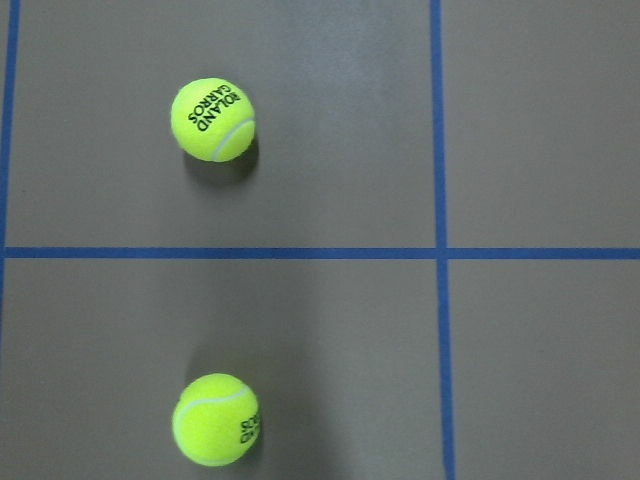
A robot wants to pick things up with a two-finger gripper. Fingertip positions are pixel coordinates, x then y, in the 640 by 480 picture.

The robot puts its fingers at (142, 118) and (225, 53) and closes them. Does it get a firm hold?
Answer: No

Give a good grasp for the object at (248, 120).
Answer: [[174, 157], [256, 90]]

